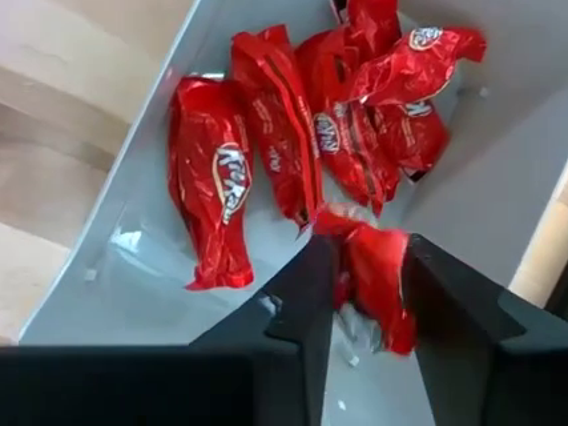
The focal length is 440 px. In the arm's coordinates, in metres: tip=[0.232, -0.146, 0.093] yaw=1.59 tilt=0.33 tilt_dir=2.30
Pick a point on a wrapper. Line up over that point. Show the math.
Wrapper: at (381, 309)
Going straight down, the gripper lands at: (379, 257)
Gap right in the picture ≈ -0.004 m
Gap up in the picture ≈ -0.007 m
Picture right, in the arm's axes = (cos(yaw), sin(yaw)) = (cos(1.59), sin(1.59)) = (-0.019, 1.000)
Picture up, in the arm's axes = (-sin(yaw), cos(yaw)) = (-1.000, -0.019)
Move = gap right * picture right + gap up * picture up = -0.004 * (-0.019, 1.000) + (-0.007) * (-1.000, -0.019) = (0.007, -0.004) m
Goal = tip + move = (0.232, -0.146) + (0.007, -0.004) = (0.239, -0.150) m
Length of the move = sqrt(0.007^2 + (-0.004)^2) = 0.008 m
Lined up before the move (within 0.02 m)? 0.008 < 0.02, so yes
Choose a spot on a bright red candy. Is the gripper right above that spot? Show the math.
Bright red candy: at (375, 277)
Going straight down, the gripper lands at: (379, 257)
Gap right in the picture ≈ -0.004 m
Gap up in the picture ≈ -0.001 m
Picture right, in the arm's axes = (cos(yaw), sin(yaw)) = (cos(1.59), sin(1.59)) = (-0.019, 1.000)
Picture up, in the arm's axes = (-sin(yaw), cos(yaw)) = (-1.000, -0.019)
Move = gap right * picture right + gap up * picture up = -0.004 * (-0.019, 1.000) + (-0.001) * (-1.000, -0.019) = (0.001, -0.004) m
Goal = tip + move = (0.232, -0.146) + (0.001, -0.004) = (0.233, -0.150) m
Length of the move = sqrt(0.001^2 + (-0.004)^2) = 0.004 m
Lined up (within 0.02 m)? 0.004 < 0.02, so yes
